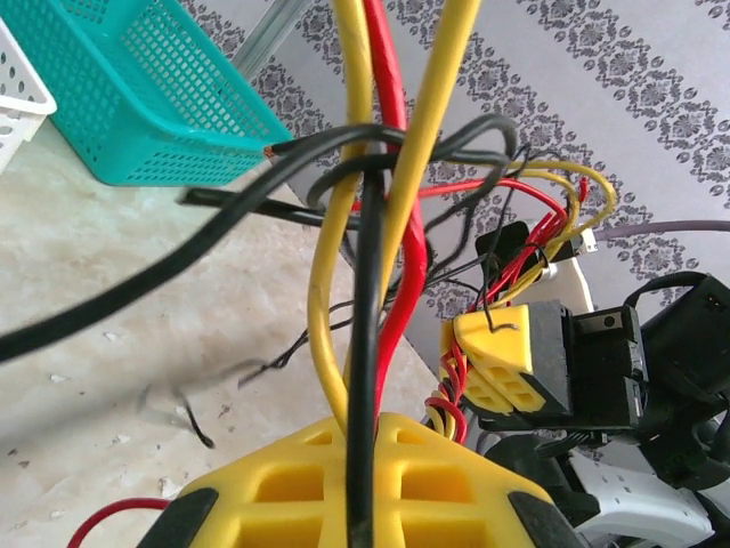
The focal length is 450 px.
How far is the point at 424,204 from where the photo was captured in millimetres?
743

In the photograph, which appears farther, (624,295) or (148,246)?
(624,295)

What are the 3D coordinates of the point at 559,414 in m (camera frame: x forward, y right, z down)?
(0.227, 0.103, 0.070)

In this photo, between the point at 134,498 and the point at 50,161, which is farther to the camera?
the point at 50,161

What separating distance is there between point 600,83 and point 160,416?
26.70 inches

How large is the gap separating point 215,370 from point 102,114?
0.24 metres

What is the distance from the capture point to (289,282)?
0.55 metres

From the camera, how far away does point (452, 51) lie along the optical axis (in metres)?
0.06

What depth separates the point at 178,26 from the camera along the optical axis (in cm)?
59.9

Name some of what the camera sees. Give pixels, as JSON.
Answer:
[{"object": "black cable", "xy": [389, 159]}]

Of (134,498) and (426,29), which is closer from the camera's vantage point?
(134,498)

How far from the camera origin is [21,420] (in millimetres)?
246

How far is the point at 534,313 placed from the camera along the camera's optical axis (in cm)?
22.1

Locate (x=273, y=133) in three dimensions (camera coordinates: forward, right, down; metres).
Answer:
(0.578, -0.109, -0.186)

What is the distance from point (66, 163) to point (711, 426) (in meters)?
0.55

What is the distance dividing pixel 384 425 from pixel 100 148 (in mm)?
416

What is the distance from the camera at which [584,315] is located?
10.20 inches

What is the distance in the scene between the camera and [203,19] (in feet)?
2.40
